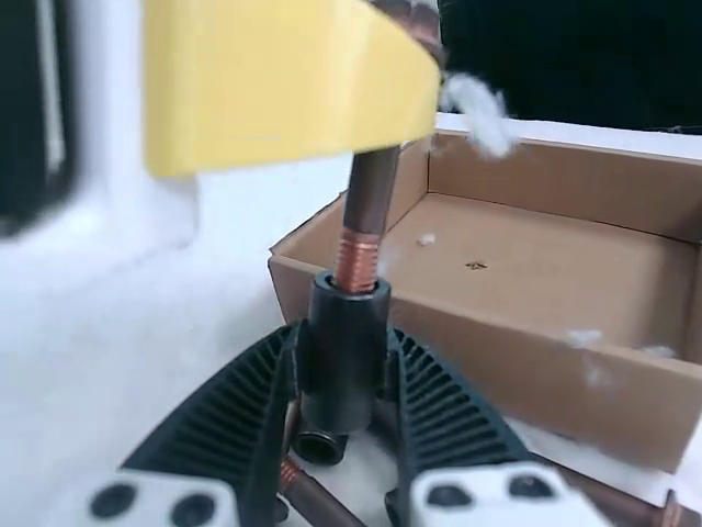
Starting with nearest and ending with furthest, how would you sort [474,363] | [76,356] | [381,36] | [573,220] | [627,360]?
1. [381,36]
2. [627,360]
3. [474,363]
4. [76,356]
5. [573,220]

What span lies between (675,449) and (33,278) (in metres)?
0.325

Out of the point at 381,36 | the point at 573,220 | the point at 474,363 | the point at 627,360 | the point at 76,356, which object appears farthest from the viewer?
the point at 573,220

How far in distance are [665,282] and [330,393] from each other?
0.187 meters

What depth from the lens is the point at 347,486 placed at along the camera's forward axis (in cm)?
16.8

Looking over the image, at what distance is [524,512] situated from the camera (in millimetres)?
70

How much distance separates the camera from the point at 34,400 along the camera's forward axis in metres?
0.211

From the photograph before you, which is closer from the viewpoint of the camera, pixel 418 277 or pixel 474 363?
pixel 474 363

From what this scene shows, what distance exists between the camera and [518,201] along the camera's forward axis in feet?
0.978

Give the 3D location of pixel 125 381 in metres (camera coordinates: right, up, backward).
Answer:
(-0.104, -0.051, -0.217)

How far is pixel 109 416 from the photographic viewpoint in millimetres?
201

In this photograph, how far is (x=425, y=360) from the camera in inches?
4.47

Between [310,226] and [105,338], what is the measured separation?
115mm

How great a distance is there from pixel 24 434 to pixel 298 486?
122 mm

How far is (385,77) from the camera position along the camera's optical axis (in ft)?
0.271

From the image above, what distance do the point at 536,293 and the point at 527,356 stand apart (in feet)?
0.260

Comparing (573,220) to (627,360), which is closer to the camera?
(627,360)

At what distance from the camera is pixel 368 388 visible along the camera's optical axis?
127 mm

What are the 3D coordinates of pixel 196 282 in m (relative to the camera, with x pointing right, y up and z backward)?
(-0.093, -0.010, -0.275)

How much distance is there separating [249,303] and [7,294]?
14.4 centimetres

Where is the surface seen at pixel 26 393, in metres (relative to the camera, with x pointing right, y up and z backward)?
(-0.146, -0.056, -0.215)

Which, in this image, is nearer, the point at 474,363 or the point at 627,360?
the point at 627,360

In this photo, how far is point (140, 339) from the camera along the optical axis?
9.40 inches
